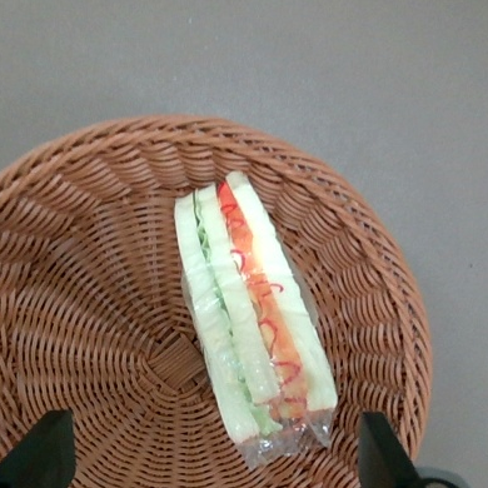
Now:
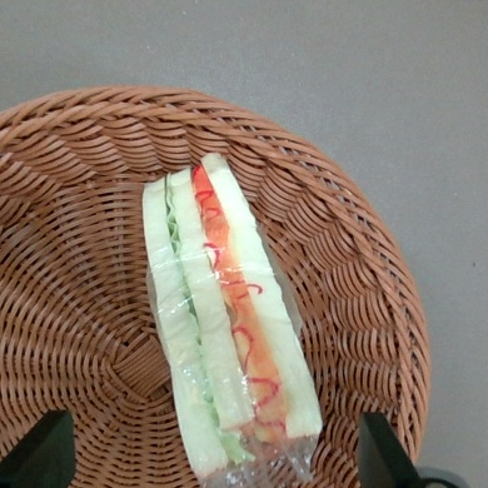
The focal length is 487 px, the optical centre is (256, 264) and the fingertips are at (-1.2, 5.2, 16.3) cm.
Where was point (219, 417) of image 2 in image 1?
[251, 394]
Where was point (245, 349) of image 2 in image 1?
[271, 337]
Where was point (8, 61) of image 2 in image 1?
[52, 94]
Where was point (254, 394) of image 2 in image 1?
[281, 373]
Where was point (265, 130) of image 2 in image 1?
[282, 151]
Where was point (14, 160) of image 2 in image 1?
[63, 181]
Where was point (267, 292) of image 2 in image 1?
[287, 290]
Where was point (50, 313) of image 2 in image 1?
[92, 315]
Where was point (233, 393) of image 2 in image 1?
[263, 372]
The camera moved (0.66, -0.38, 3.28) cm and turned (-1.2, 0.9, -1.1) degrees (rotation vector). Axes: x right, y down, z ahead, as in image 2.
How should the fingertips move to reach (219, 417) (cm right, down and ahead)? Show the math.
Same point in image 1: (251, 394)
Lens distortion: small
Without the rotation = (251, 394) rotated by (1.2, -0.9, 1.1) degrees = (241, 383)
Disparity in y = 383 - 417 = -34 px
Pixels from centre = 383 - 264 = 119 px
Depth = (focal length · move down - pixels from centre · move ahead) / disparity = (487 · (-0.38) - 119 · 3.28) / (-34) = (-185.06 - 390.32) / (-34) = -575.38 / (-34) = 16.9 cm
Right of the camera = (x - centre x) · depth / focal length = (219 - 256) · 16.9 / 487 = -1.3 cm
Down from the camera = (y - centre y) · depth / focal length = (417 - 264) · 16.9 / 487 = 5.3 cm
Offset = (right, down, depth) - fingertips = (-1.3, 5.3, 16.9) - (-1.2, 5.2, 16.3) = (-0.1, 0.1, 0.6) cm
Between the fingers? maybe
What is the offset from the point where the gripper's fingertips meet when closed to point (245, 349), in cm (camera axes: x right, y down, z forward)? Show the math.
Same point in image 1: (271, 337)
Lens distortion: small
Without the rotation = (271, 337) rotated by (1.2, -0.9, 1.1) degrees = (262, 327)
Disparity in y = 327 - 349 = -22 px
Pixels from centre = 327 - 264 = 63 px
Depth = (focal length · move down - pixels from centre · move ahead) / disparity = (487 · (-0.38) - 63 · 3.28) / (-22) = (-185.06 - 206.64) / (-22) = -391.7 / (-22) = 17.8 cm
Right of the camera = (x - centre x) · depth / focal length = (245 - 256) · 17.8 / 487 = -0.4 cm
Down from the camera = (y - centre y) · depth / focal length = (349 - 264) · 17.8 / 487 = 3.1 cm
Offset = (right, down, depth) - fingertips = (-0.4, 3.1, 17.8) - (-1.2, 5.2, 16.3) = (0.8, -2.1, 1.5) cm
Between the fingers? no
